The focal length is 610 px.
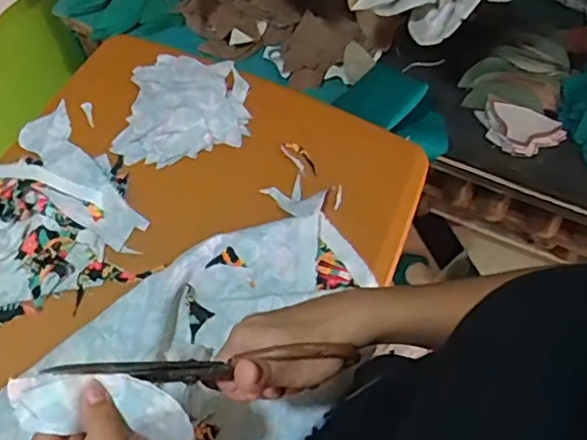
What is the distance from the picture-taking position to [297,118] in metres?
0.753

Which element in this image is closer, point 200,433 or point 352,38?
point 200,433

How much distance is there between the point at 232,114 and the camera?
0.750 metres

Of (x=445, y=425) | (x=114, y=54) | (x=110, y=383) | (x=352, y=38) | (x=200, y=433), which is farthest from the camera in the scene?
(x=352, y=38)

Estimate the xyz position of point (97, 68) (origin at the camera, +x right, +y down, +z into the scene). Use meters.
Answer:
(-0.261, -0.203, 0.778)

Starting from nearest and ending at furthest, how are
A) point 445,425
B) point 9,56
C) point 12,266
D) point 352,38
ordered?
point 445,425
point 12,266
point 352,38
point 9,56

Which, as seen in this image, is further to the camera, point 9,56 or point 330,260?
point 9,56

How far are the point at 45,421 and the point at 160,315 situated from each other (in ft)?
0.785

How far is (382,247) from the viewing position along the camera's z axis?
760 mm

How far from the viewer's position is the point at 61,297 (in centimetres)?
65.2

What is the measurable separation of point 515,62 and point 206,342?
1.848ft

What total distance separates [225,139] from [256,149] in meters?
0.041

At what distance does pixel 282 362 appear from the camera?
38.0cm

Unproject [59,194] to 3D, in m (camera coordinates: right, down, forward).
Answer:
(-0.272, -0.030, 0.687)

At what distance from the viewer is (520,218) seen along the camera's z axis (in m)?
1.045

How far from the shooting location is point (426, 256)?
57.32 inches

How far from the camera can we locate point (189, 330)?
2.074 ft

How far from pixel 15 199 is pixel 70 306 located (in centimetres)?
15.0

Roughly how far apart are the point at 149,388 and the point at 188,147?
0.396 m

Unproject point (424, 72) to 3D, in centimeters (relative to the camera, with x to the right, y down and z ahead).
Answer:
(19.9, -22.6, 92.0)

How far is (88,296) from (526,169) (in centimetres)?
58.6

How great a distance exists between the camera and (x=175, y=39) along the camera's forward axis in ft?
3.010
